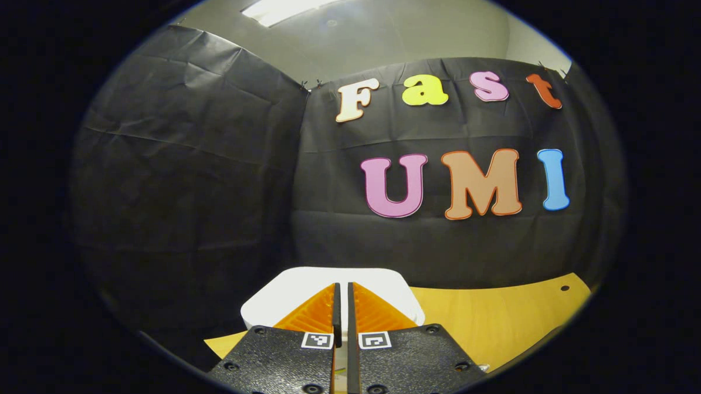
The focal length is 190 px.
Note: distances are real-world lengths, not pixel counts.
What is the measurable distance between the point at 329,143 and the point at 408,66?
2.247 feet

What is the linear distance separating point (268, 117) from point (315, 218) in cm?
63.4

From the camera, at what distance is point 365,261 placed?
0.867 meters

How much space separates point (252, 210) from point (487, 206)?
0.975 metres

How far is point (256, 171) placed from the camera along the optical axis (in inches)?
28.61

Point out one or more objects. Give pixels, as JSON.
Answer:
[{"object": "white garbage bin", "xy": [300, 291]}]

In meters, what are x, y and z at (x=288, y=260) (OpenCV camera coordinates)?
(-0.338, 0.398, 0.925)

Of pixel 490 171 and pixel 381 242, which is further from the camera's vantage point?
pixel 381 242

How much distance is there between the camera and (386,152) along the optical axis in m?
0.836

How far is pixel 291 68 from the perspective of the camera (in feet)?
5.222

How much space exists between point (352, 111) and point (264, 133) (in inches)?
19.05

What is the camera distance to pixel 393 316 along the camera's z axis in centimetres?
9.3

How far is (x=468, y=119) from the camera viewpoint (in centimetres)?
61.9

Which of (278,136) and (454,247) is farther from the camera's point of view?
(278,136)

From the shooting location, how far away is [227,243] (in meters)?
0.581

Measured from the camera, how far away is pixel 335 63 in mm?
1536

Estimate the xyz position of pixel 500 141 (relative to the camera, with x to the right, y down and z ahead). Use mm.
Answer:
(617, -252, 547)

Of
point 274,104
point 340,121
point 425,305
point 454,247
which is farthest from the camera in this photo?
point 340,121
